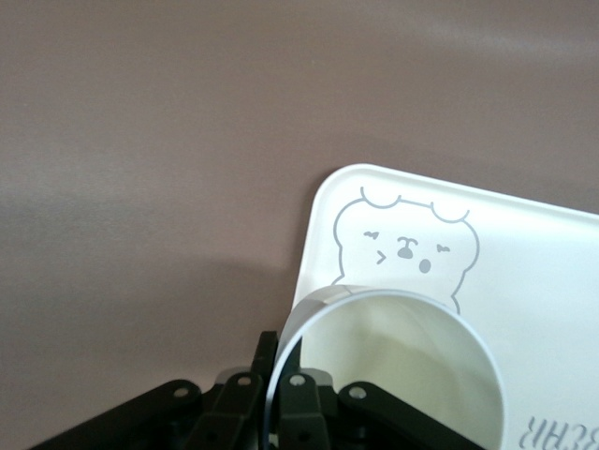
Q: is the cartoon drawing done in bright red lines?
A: no, the lines are grey
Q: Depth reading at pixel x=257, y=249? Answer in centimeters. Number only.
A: 24.3
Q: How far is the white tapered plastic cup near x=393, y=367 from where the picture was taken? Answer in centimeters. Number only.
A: 19.0
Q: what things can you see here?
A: a white cup held by a black gripper and a white tray with a cartoon animal on it, all over a brownish surface.
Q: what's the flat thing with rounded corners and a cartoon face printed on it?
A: a white tray
